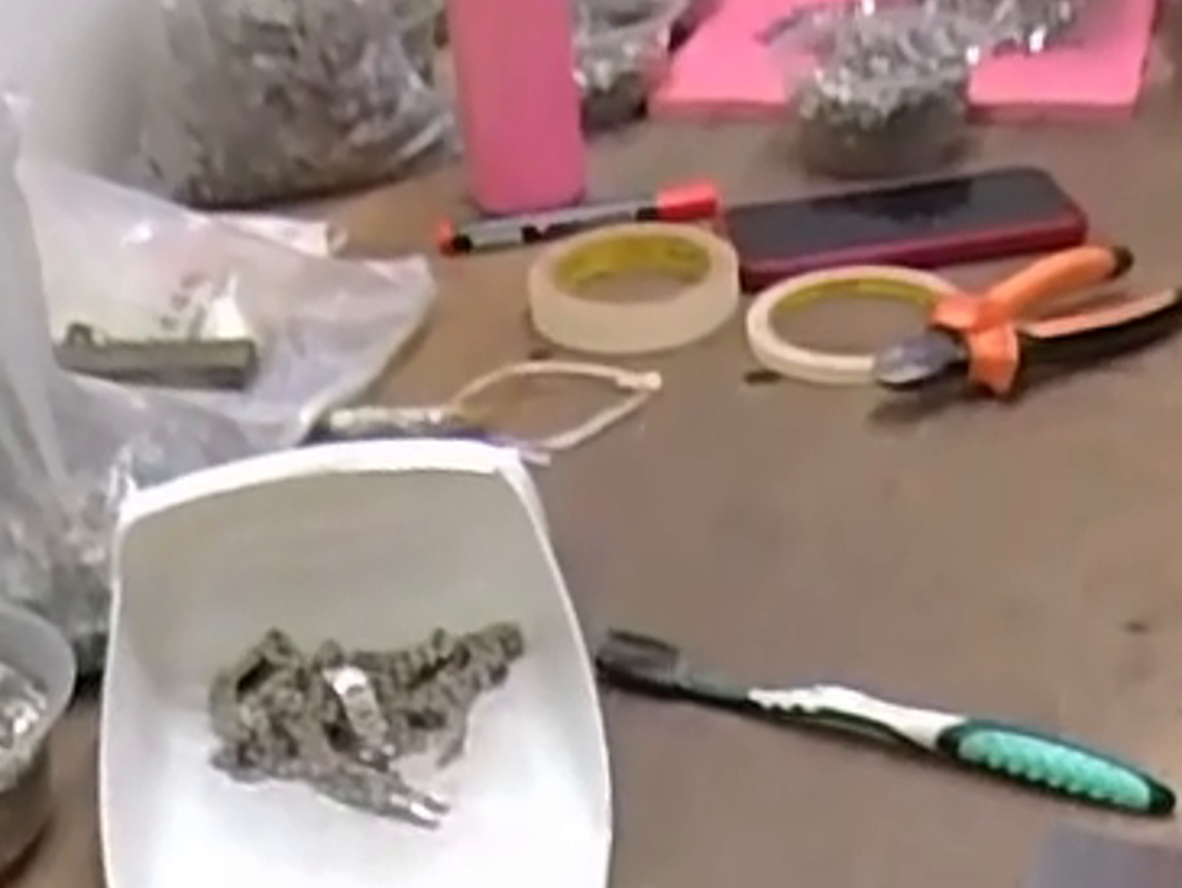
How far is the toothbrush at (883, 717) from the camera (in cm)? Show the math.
Edge pixels: (595, 647), (1175, 797)
Actual size across the line of sight ≈ 19.2 cm
Apparent size = √((1175 - 595)² + (797 - 647)²) = 599 px
Focal length ≈ 1860 px
Depth = focal length · actual size / apparent size = 1860 · 19.2 / 599 = 59.6 cm
